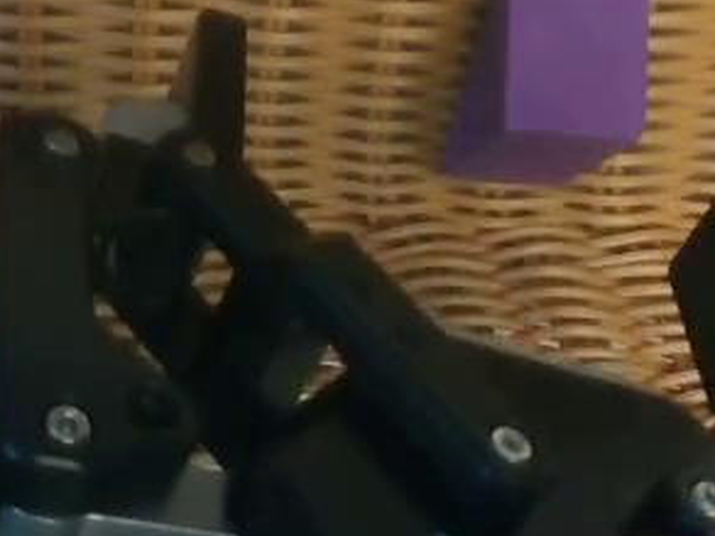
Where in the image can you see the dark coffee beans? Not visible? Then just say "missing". missing
